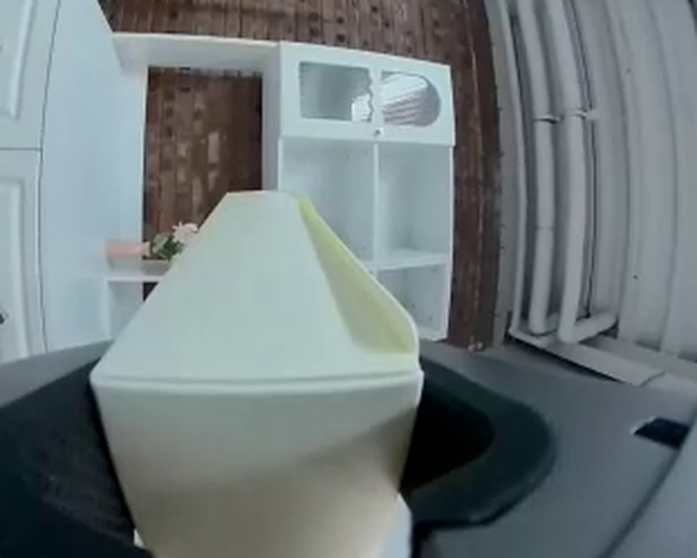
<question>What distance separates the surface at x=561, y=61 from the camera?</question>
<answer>1234mm</answer>
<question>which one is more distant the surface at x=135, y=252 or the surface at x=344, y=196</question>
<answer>The surface at x=344, y=196</answer>
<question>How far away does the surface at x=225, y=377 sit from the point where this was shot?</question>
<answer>77mm</answer>
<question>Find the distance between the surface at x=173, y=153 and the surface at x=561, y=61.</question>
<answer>1684mm</answer>
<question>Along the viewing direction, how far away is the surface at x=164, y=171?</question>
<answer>1048mm</answer>
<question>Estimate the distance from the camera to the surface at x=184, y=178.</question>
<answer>1086mm</answer>
